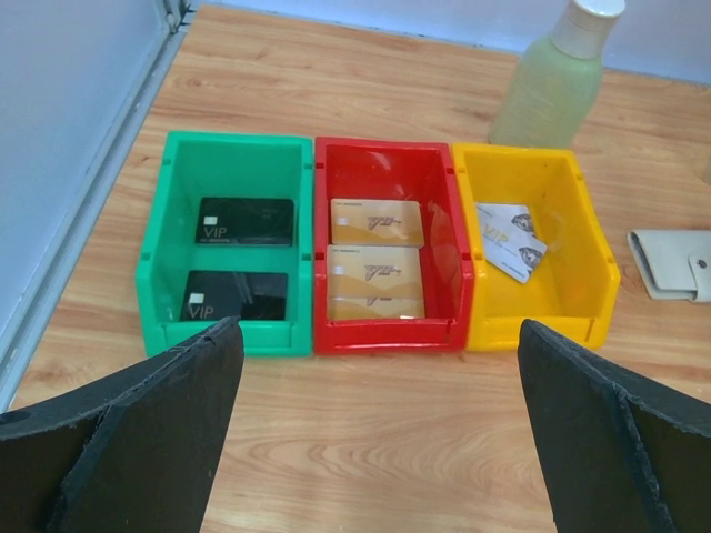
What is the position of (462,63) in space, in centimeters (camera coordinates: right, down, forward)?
(14.0, -26.4, 61.8)

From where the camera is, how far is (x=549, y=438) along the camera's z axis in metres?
0.12

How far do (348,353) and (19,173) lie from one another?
32.3 cm

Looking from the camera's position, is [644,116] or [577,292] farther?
[644,116]

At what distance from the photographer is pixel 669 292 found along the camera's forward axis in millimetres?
451

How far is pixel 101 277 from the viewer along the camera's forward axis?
16.59 inches

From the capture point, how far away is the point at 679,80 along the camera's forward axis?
64.5 cm

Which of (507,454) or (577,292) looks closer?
(507,454)

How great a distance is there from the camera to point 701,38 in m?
0.61

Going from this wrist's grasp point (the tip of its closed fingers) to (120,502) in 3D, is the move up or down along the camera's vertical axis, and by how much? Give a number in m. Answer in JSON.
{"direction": "down", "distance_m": 0.021}

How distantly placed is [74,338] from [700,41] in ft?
2.65

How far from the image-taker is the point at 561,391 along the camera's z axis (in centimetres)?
11.1

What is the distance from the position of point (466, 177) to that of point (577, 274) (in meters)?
0.13

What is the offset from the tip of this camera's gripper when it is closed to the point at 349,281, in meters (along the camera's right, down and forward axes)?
(-0.012, -0.006, 0.280)

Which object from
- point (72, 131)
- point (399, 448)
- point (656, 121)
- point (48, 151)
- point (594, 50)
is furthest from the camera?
point (656, 121)

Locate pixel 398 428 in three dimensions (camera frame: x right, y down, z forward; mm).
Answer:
(34, 126, 371)

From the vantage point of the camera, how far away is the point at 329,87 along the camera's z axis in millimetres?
571

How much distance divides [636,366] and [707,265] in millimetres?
140

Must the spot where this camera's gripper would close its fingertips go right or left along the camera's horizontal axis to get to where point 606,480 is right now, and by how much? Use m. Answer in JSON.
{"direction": "right", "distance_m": 0.040}

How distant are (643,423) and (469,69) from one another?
2.017ft

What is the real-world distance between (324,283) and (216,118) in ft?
0.92

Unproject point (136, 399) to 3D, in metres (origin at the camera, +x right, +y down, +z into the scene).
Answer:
(-0.038, 0.023, 0.086)

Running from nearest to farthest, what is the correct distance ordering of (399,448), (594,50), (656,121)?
(399,448), (594,50), (656,121)

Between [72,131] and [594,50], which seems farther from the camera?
[72,131]

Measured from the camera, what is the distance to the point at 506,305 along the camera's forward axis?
432 millimetres

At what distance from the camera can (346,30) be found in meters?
0.63

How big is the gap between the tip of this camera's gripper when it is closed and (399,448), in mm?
247
